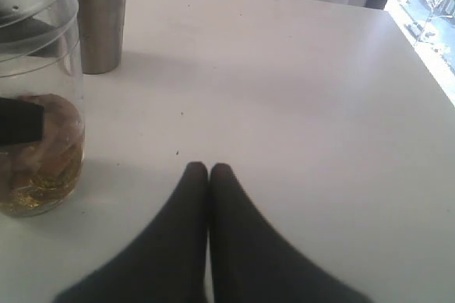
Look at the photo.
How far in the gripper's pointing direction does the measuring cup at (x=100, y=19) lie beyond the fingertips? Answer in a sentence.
In the pointing direction, the distance still to close between the jaws and the measuring cup at (x=100, y=19) is 0.301 m.

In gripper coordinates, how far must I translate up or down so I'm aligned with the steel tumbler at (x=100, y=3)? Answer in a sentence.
In the tool frame, the vertical correction needed to align with the steel tumbler at (x=100, y=3) is 0.029 m up.

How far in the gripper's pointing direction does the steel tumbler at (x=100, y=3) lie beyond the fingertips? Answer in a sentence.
In the pointing direction, the distance still to close between the jaws and the steel tumbler at (x=100, y=3) is 0.293 m.

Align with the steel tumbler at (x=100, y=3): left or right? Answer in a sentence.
Relative to the end effector, the steel tumbler at (x=100, y=3) falls on the left.

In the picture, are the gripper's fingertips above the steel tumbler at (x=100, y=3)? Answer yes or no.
No.

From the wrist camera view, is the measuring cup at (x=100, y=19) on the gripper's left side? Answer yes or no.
Yes

